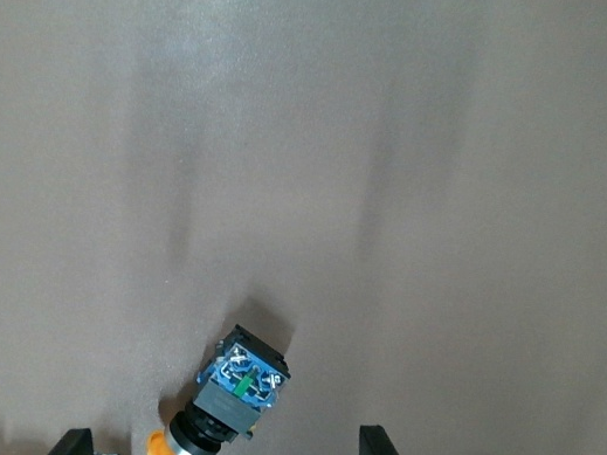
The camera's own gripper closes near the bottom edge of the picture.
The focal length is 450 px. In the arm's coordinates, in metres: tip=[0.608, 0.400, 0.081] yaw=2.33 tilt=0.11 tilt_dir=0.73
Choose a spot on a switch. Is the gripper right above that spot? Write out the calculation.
Switch: pixel (225, 402)
Where the gripper would land: (233, 368)
Offset right in the picture ≈ -0.004 m
Offset up in the picture ≈ -0.018 m
Picture right, in the arm's axes = (cos(yaw), sin(yaw)) = (cos(2.33), sin(2.33)) = (-0.688, 0.725)
Picture up, in the arm's axes = (-sin(yaw), cos(yaw)) = (-0.725, -0.688)
Move = offset right * picture right + offset up * picture up = -0.004 * (-0.688, 0.725) + (-0.018) * (-0.725, -0.688) = (0.016, 0.009) m
Goal = tip + move = (0.608, 0.400) + (0.016, 0.009) = (0.624, 0.409) m
Length of the move = sqrt(0.016^2 + 0.009^2) = 0.018 m
Lined up (within 0.02 m)? 0.018 < 0.02, so yes
